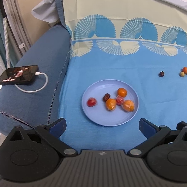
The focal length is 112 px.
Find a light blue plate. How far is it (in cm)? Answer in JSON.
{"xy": [91, 119], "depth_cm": 34.1}
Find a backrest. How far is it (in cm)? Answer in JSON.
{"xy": [137, 9], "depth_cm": 54.3}
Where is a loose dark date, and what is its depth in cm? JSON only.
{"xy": [161, 74], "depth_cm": 47.4}
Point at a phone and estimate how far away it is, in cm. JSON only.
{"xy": [18, 74], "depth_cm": 27.6}
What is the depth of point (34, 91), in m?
0.262
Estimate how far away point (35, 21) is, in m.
0.697
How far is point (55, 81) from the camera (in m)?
0.410
